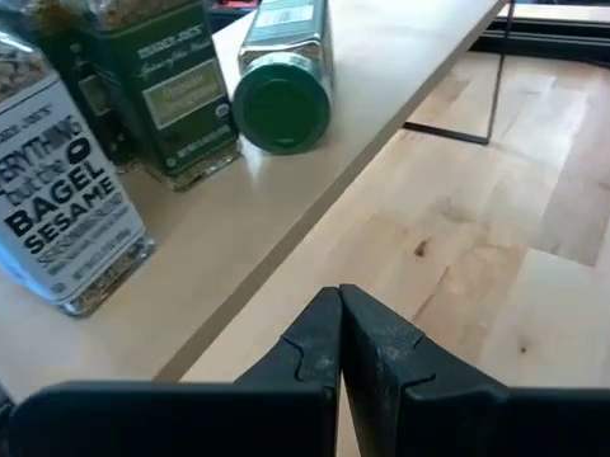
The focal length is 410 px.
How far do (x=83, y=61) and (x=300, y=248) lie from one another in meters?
0.24

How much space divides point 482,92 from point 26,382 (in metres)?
0.52

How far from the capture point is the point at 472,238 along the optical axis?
337 mm

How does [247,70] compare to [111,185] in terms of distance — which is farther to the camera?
[247,70]

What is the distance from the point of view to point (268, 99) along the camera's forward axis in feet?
0.58

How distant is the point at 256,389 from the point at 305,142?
0.16m

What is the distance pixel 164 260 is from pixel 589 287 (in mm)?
285

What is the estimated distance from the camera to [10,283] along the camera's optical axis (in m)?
0.16

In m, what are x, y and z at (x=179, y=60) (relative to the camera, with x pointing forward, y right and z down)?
(0.154, -0.047, -0.064)

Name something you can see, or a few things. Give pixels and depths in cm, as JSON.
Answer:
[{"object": "bagel-seasoning jar", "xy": [8, 166], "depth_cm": 10.8}, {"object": "green-lidded jar", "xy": [282, 79], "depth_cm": 17.2}]

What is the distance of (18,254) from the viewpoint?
0.387 feet

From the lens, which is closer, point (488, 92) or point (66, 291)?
point (66, 291)

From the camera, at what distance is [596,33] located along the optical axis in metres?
0.52

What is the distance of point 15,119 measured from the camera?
106mm

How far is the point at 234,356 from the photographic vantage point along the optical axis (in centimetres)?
29.3

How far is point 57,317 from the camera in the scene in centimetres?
14.6

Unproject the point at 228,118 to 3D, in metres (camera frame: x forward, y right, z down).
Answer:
(0.184, -0.035, -0.049)

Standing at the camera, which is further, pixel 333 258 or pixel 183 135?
pixel 333 258
